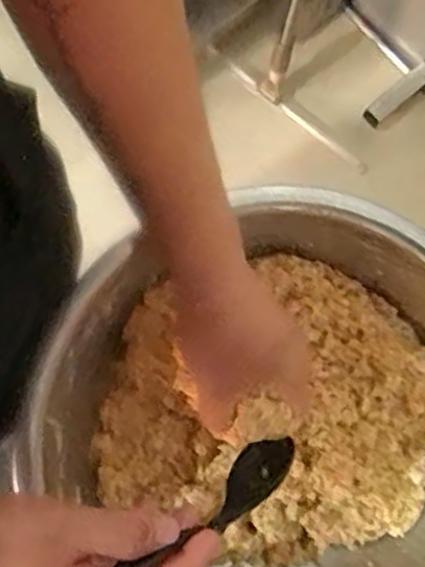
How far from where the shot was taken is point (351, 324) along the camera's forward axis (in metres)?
0.61

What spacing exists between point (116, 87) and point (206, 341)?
160mm

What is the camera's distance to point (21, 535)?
356mm

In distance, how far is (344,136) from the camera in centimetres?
152.4

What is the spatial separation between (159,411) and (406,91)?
112.6 cm

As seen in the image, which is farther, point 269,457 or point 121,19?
point 269,457

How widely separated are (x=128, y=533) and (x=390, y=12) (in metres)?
1.37

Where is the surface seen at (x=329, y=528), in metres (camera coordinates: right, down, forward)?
(0.095, 0.200, 0.613)

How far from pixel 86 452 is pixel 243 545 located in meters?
0.14

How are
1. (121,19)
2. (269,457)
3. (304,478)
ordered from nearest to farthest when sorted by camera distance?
(121,19) → (269,457) → (304,478)

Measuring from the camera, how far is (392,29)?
152.8 cm

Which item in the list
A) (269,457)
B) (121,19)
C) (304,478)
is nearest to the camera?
(121,19)

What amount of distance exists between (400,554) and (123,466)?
24.2 centimetres

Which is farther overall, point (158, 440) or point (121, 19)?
point (158, 440)

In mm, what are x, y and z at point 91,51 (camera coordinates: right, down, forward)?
(-62, -119, 394)

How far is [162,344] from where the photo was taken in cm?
59.7

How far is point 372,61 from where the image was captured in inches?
61.19

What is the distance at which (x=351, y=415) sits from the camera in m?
0.60

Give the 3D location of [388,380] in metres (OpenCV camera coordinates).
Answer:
(0.141, 0.078, 0.608)

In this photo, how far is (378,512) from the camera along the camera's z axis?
0.61 metres

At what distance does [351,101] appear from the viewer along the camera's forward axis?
60.55 inches

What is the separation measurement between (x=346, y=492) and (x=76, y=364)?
22.3 cm

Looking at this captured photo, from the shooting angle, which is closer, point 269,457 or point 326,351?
point 269,457
